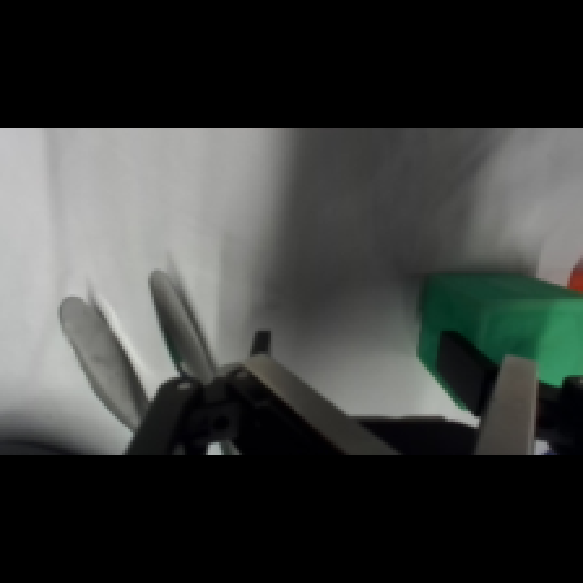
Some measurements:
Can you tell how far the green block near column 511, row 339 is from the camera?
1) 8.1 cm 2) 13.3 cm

2

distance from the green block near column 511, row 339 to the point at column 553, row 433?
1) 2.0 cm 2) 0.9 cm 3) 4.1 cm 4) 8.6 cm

3

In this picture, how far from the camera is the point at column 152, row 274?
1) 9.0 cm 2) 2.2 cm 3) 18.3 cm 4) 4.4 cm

3

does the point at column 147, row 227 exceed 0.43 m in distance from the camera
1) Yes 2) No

2

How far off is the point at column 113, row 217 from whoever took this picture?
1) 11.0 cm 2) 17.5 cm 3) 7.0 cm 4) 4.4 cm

2

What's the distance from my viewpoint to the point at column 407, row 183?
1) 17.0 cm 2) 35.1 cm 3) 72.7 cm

1

